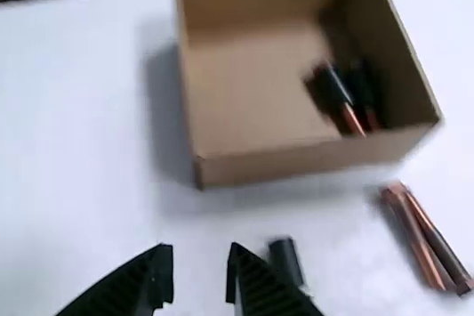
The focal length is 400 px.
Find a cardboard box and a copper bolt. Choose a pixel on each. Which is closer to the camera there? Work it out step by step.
Cardboard box: pixel (253, 40), depth ≈ 34.3 cm
Copper bolt: pixel (391, 194), depth ≈ 26.9 cm
Compare the depths: 26.9 < 34.3
Answer: copper bolt
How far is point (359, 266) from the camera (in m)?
0.263
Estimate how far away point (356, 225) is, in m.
0.274
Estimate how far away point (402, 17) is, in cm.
34.9
